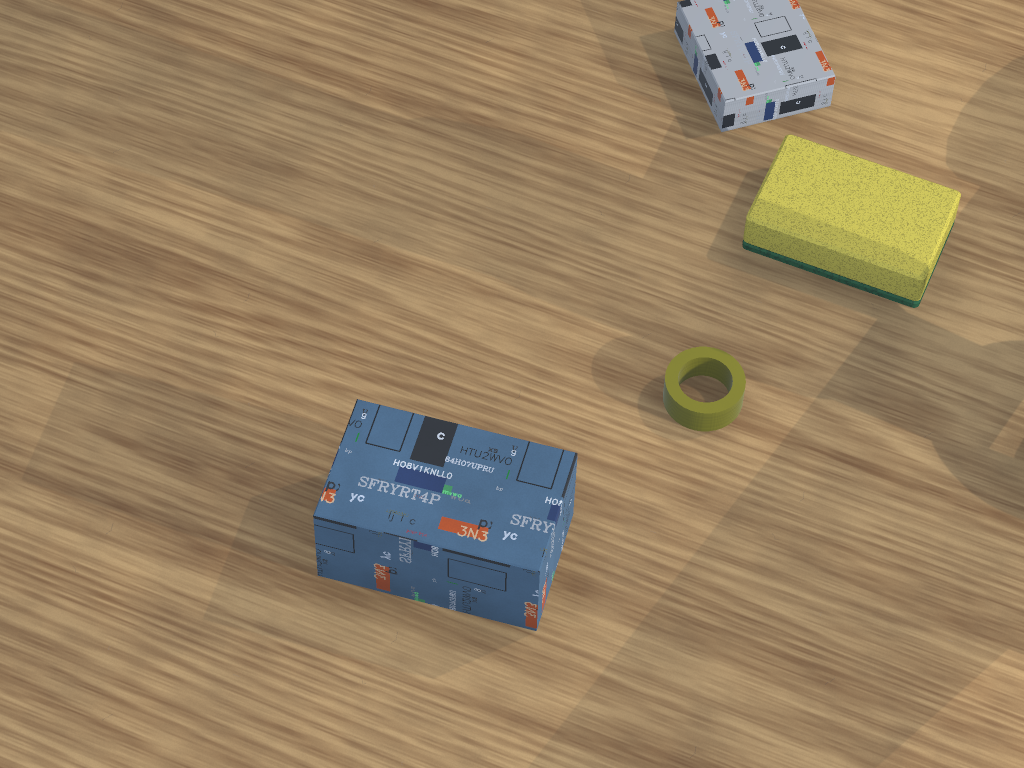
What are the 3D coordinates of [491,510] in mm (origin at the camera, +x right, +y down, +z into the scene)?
(-11, 69, 1483)

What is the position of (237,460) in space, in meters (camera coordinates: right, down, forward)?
(-0.158, 0.044, 1.577)

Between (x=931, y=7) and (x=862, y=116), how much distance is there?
0.107 m

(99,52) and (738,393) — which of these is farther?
(99,52)

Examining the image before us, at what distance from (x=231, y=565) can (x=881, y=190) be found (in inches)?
18.00

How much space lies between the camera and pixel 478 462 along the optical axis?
1.501m

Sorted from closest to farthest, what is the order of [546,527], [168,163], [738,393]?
[546,527]
[738,393]
[168,163]

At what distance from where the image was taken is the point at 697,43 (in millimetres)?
1724

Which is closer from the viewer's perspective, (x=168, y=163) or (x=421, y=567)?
(x=421, y=567)

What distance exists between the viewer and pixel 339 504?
148.4 cm

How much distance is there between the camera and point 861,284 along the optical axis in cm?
165.0

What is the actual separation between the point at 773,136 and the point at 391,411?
0.352 meters

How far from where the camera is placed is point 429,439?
150.9cm

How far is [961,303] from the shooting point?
1650mm

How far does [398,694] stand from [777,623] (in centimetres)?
21.5

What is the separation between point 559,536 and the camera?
151.6 centimetres

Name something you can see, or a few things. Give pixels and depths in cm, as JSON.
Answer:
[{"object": "sponge", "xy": [851, 220], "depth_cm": 164.5}]

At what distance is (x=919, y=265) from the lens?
64.05 inches
